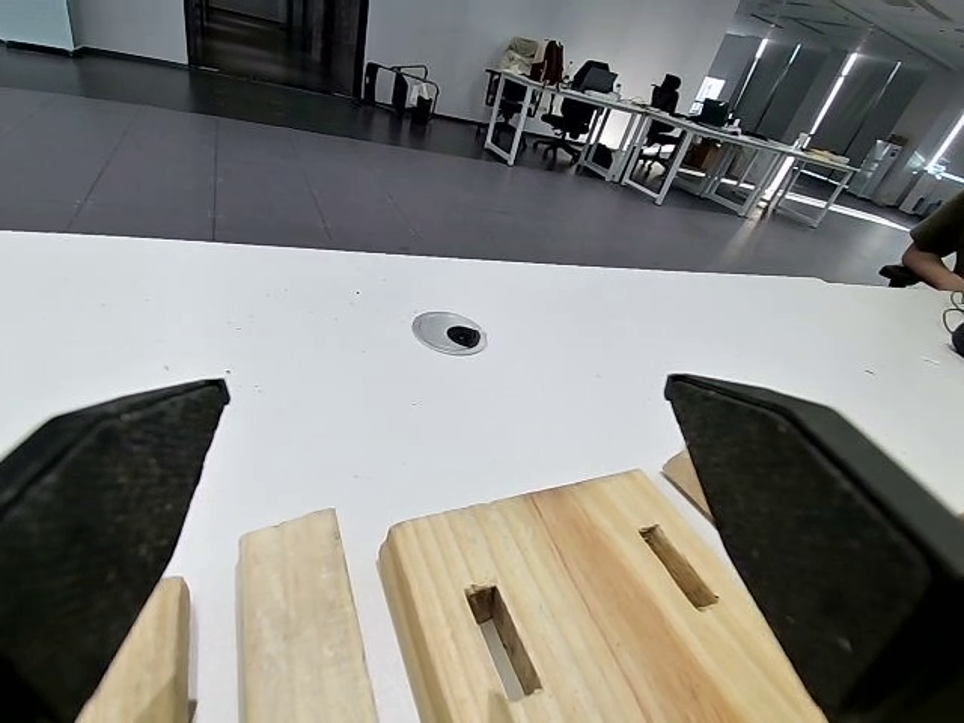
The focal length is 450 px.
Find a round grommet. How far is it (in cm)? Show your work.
Pixel: (446, 332)
Edges: (414, 333), (484, 333)
Size in pixels = 484 - 414 = 70 px
Real size ~ 5.8 cm
Depth = focal length * real size / size in pixels = 450 * 5.8 / 70 = 37.3 cm
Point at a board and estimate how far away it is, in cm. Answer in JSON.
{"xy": [303, 654], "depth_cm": 14.1}
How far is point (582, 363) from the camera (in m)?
0.374
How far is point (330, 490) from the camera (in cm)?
22.0
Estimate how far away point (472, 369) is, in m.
0.331
